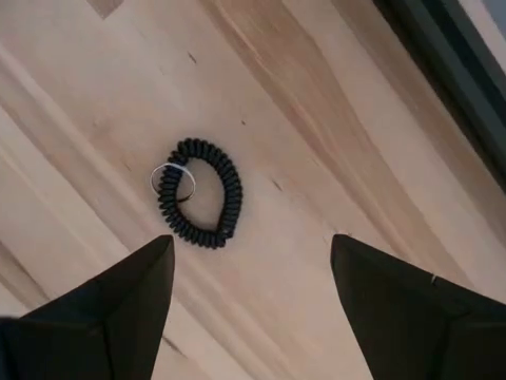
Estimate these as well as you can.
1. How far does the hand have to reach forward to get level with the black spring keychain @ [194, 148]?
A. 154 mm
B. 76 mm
B
